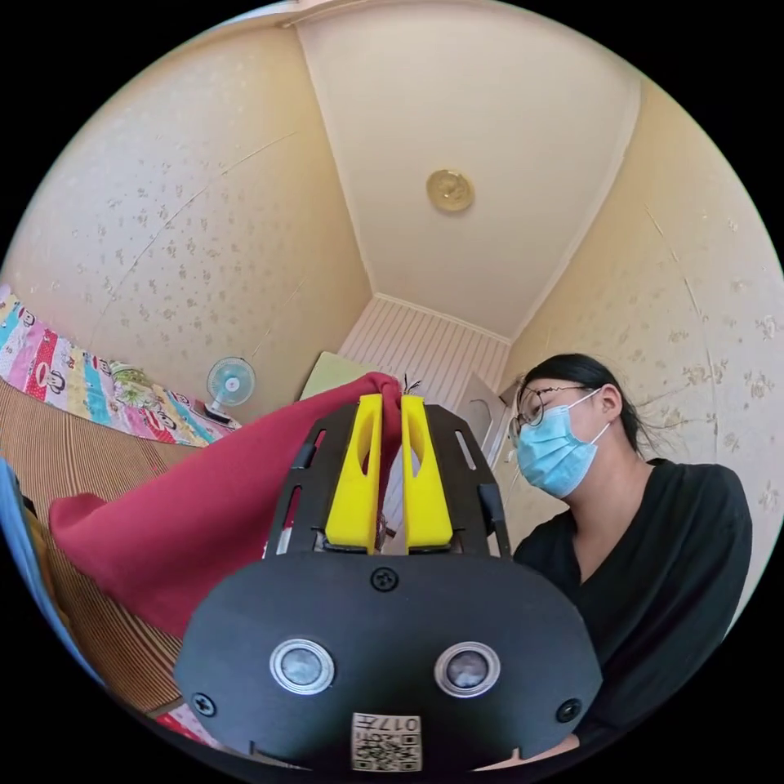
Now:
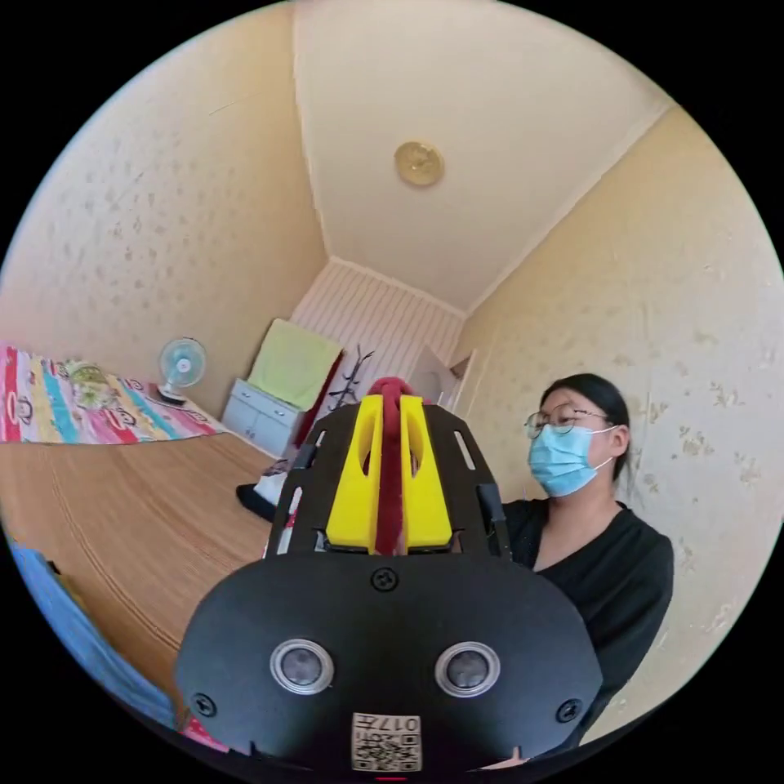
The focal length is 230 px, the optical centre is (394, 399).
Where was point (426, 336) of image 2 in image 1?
[473, 365]
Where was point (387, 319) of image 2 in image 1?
[433, 349]
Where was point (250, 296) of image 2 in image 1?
[299, 328]
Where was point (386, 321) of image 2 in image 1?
[432, 351]
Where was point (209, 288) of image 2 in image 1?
[260, 317]
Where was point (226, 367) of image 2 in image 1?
[275, 393]
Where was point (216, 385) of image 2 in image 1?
[264, 412]
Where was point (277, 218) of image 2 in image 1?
[322, 253]
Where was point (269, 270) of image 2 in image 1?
[317, 303]
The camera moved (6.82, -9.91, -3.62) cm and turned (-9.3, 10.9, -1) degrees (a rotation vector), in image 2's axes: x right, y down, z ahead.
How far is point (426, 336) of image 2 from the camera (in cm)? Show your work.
Same point in image 1: (473, 365)
Lens distortion: small
With the camera's turn undone = (473, 365) rotated by (9.3, -10.9, 1) degrees = (429, 329)
Parallax in y = 329 - 336 = -7 px, too small to triangulate
Depth ≈ 338.9 cm
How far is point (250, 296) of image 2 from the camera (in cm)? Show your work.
Same point in image 1: (299, 328)
Lens distortion: too large to triangulate
Depth ≈ 219.7 cm
